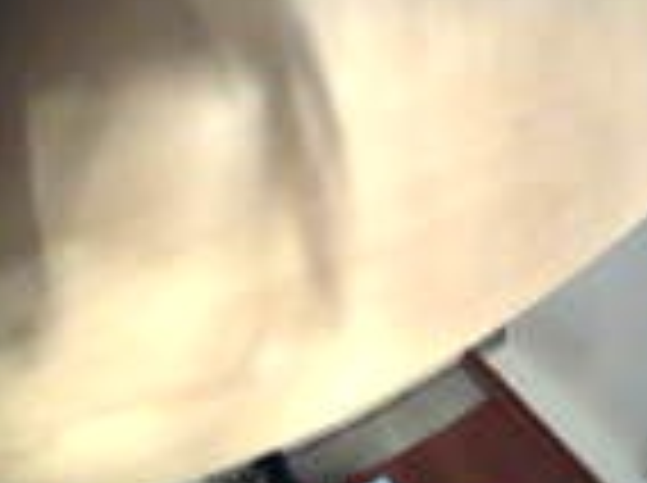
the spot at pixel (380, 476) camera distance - 45.7 inches
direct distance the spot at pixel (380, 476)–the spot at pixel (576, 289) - 38.8 inches
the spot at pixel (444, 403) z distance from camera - 51.2 inches
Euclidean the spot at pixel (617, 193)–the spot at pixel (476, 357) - 55.1 inches
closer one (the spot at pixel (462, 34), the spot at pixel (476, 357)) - the spot at pixel (462, 34)
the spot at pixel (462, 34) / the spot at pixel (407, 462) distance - 57.1 inches
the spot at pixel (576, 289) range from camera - 31.0 inches
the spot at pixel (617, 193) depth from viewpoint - 4.2 inches
